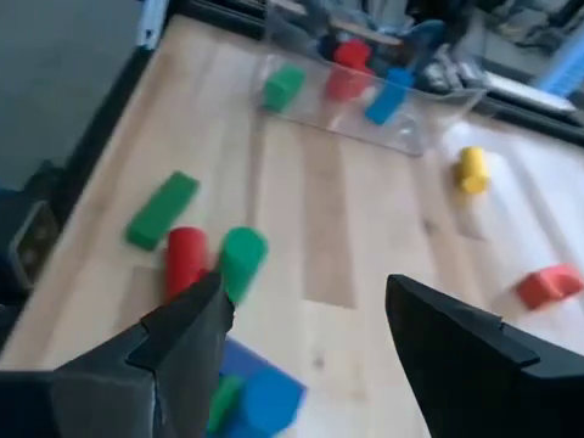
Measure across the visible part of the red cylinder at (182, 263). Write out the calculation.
Physical span ≈ 3.0 cm
Edges: (164, 263), (208, 264)
Span in pixels = √((208 − 164)² + (264 − 263)²) = 44 px
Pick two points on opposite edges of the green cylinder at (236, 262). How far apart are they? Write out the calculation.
Physical span ≈ 2.7 cm
Edges: (219, 253), (257, 273)
Span in pixels = √((257 − 219)² + (273 − 253)²) = 43 px
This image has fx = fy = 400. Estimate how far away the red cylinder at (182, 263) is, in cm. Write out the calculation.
Depth = focal length × physical span ÷ span in pixels = 400 × 3.0 ÷ 44 = 27.3 cm
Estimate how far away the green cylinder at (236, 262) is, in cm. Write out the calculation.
Depth = focal length × physical span ÷ span in pixels = 400 × 2.7 ÷ 43 = 25.1 cm
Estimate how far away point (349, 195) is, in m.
0.411
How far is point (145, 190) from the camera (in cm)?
33.2
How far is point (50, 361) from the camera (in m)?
0.231
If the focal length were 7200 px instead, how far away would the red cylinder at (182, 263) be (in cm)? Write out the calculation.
Depth = focal length × physical span ÷ span in pixels = 7200 × 3.0 ÷ 44 = 490.9 cm
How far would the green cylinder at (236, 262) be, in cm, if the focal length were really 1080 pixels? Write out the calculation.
Depth = focal length × physical span ÷ span in pixels = 1080 × 2.7 ÷ 43 = 67.8 cm
